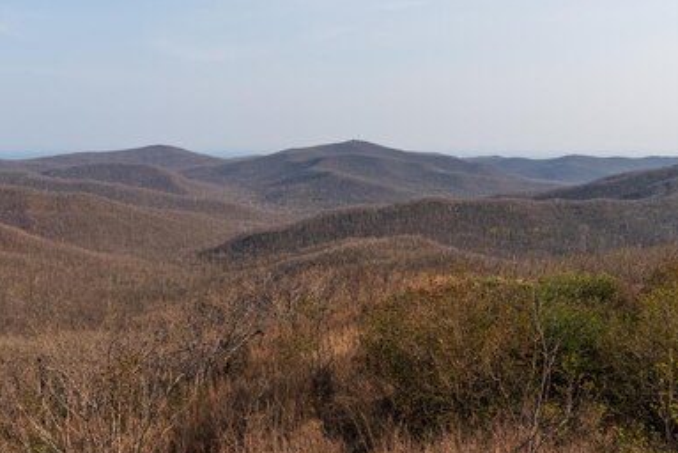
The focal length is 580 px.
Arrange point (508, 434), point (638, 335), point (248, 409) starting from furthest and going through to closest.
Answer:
point (248, 409), point (638, 335), point (508, 434)

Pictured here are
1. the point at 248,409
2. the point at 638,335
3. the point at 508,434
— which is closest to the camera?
the point at 508,434

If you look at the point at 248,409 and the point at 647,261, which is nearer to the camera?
the point at 248,409

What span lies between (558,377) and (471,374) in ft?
4.41

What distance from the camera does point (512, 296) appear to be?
8478 millimetres

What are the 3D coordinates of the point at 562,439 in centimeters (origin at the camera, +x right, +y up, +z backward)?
(228, -218, -573)

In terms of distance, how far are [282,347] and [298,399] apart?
2.88m

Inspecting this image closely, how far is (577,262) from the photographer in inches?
1095

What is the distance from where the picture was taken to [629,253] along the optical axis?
30231 mm

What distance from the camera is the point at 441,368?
6892 mm

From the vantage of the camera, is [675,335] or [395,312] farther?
[395,312]

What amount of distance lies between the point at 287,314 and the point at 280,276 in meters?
62.0

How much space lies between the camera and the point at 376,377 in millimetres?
8210

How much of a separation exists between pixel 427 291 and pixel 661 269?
4048 millimetres

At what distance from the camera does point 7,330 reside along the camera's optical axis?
8080 centimetres

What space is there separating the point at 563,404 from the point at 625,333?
1.18m

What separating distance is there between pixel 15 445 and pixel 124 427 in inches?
68.7

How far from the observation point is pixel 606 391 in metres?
6.80

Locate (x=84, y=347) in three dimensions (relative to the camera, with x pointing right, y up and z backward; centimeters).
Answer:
(-311, -150, -735)

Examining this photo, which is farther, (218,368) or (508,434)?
(218,368)

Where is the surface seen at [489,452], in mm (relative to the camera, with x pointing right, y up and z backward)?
(1360, -2033, -5097)

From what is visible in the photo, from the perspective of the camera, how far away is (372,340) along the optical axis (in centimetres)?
885

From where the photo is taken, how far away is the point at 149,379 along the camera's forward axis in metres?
9.25
